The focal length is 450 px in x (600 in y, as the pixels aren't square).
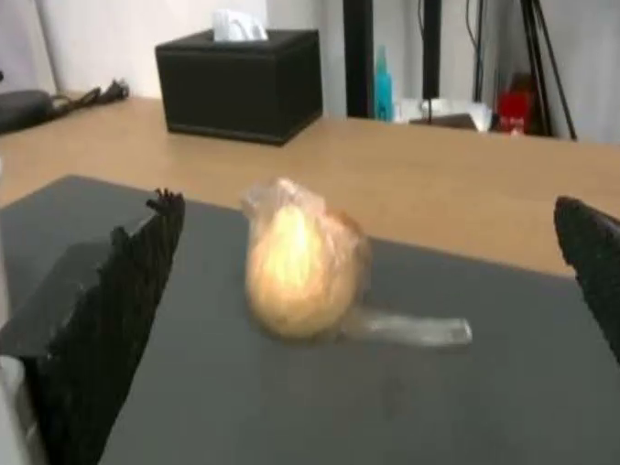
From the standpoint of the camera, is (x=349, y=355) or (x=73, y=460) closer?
(x=73, y=460)

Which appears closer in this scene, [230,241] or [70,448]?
[70,448]

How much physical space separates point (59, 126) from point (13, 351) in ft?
2.508

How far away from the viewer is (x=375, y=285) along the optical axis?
333 millimetres

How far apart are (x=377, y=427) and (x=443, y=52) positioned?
1488mm

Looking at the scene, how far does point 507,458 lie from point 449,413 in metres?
0.034

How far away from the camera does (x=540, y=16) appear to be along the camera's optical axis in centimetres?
221.8

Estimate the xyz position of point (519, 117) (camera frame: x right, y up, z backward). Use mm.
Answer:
(1077, 443, -2207)

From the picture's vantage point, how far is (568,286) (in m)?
0.307

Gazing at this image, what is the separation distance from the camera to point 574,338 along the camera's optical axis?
272 millimetres

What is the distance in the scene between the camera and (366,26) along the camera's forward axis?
28.92 inches

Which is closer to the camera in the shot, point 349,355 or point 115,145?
point 349,355

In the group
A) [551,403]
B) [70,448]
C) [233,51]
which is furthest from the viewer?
[233,51]

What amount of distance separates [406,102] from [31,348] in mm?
1090

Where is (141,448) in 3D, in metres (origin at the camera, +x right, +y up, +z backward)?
(-0.090, -0.087, -0.249)

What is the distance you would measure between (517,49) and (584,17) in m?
0.347

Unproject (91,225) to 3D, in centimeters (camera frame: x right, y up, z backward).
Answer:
(-21.4, 0.6, -44.9)

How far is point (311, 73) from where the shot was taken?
617 millimetres

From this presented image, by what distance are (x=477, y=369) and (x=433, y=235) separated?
5.13 inches

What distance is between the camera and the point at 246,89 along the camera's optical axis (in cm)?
57.1

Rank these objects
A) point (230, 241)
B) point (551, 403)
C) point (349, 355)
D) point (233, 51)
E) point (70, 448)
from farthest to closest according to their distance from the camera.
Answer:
point (233, 51), point (230, 241), point (349, 355), point (551, 403), point (70, 448)

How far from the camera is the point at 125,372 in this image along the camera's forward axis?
93 mm

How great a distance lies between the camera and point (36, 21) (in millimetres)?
884
